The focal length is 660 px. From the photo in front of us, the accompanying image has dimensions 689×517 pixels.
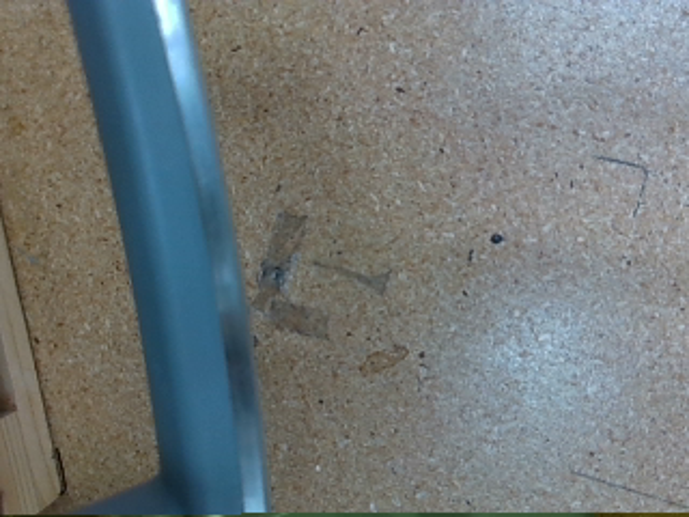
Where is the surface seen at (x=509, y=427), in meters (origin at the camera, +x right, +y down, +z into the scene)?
(0.054, 0.060, 0.234)

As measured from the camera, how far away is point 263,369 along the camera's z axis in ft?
0.825

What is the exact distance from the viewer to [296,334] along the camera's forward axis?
0.808 ft

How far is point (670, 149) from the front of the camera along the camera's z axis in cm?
20.7

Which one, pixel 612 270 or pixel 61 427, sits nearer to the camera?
pixel 612 270

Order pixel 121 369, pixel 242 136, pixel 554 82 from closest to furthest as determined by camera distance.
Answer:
pixel 554 82, pixel 242 136, pixel 121 369

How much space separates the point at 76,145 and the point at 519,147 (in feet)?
0.539

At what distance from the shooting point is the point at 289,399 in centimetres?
25.1

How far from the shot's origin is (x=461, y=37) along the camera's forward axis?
0.215 m

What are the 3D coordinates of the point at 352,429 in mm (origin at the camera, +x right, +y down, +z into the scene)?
(-1, 65, 248)

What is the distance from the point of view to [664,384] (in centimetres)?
22.0

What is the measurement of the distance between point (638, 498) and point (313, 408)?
0.388 ft

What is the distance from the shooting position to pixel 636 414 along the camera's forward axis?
0.223m

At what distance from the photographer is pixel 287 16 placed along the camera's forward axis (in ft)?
0.743

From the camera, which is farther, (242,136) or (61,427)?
(61,427)

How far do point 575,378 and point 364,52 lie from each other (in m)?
0.132

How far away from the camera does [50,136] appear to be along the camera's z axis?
0.254 m

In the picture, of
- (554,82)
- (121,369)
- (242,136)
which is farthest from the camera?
(121,369)

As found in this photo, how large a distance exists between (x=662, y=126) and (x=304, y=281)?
12.9cm

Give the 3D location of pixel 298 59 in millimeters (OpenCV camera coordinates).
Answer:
(-20, -68, 228)

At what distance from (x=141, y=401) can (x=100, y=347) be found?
2.7 centimetres

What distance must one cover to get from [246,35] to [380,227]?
8.1 cm

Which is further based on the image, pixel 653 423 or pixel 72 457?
pixel 72 457
